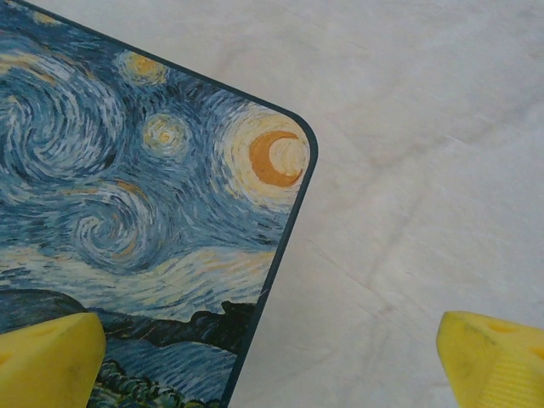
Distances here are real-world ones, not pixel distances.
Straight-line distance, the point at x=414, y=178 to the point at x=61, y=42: 18.5 cm.
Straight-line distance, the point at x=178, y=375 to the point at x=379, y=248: 13.0 cm.
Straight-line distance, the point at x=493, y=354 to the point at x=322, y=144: 14.3 cm.
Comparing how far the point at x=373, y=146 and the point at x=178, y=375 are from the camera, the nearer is the point at x=178, y=375.
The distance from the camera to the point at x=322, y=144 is 19.6 cm.
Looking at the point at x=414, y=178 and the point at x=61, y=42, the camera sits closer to the point at x=61, y=42.
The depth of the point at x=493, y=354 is 7.2 cm.
